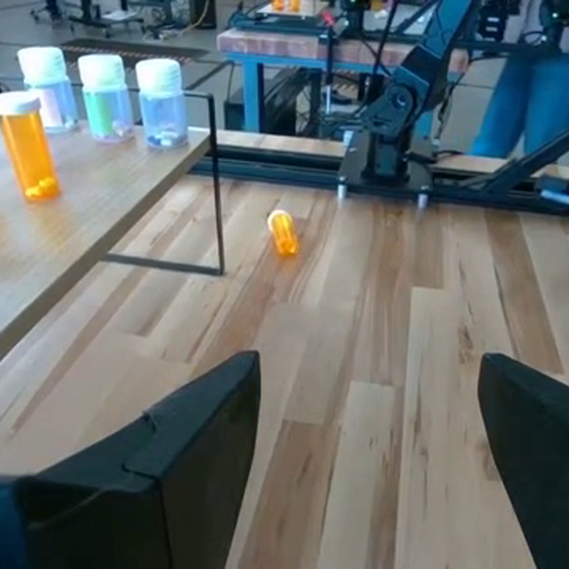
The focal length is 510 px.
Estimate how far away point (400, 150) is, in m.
0.671
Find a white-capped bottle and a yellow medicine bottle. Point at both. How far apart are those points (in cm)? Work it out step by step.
White-capped bottle: at (160, 76), depth ≈ 39.3 cm
Yellow medicine bottle: at (11, 105), depth ≈ 29.9 cm
Difference across the image ≈ 7.9 cm
Depth difference = 39.3 - 29.9 = 9.4 cm
Total distance = √(difference across the image² + depth difference²) = √(7.9² + 9.4²) = 12.3 cm
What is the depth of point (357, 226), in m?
0.627
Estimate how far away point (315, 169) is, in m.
0.725
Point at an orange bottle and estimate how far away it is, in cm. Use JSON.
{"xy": [278, 220], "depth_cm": 58.4}
